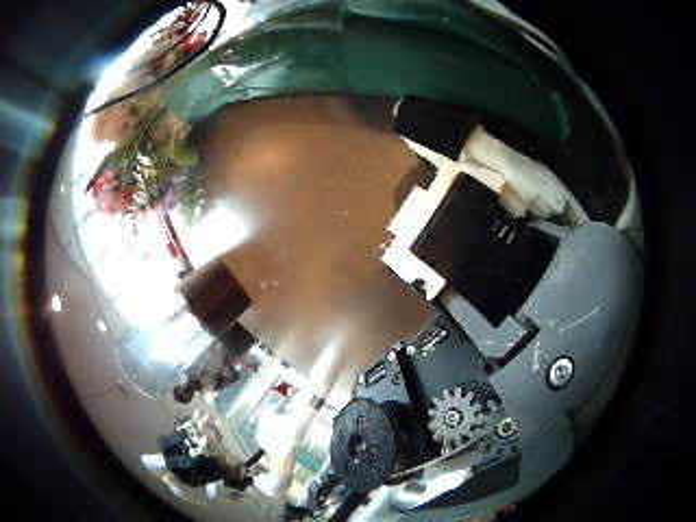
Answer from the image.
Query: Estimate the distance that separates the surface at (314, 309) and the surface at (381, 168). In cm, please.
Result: 14.0 centimetres
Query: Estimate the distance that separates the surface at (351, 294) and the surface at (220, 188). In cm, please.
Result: 15.6 centimetres
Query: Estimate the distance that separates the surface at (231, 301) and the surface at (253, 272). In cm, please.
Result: 9.5 centimetres
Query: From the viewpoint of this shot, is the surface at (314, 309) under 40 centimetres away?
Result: yes
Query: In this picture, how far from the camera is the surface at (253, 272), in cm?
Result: 18.7 centimetres
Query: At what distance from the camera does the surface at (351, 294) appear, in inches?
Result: 4.7 inches
